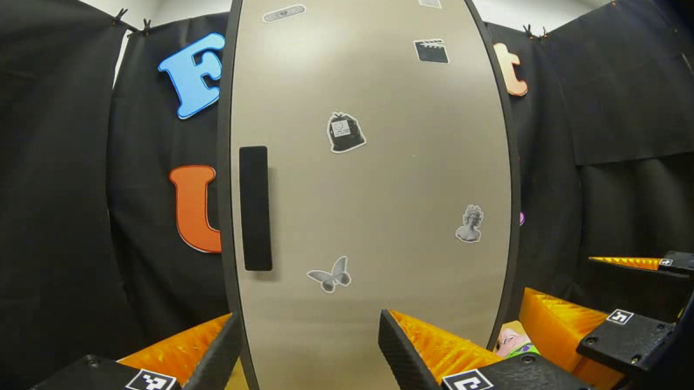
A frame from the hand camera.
> Distance from camera: which is greater, the tall beige cabinet at [374, 191] or the surface at [196, 343]?
tall beige cabinet at [374, 191]
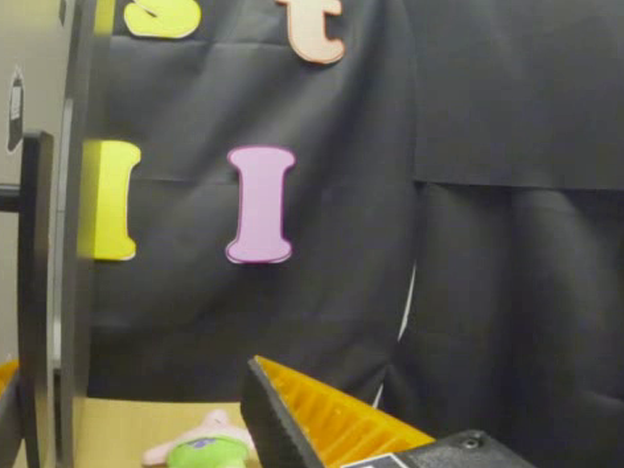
> Distance from camera: which is greater, the surface at [146, 79] or the surface at [119, 458]?
surface at [146, 79]
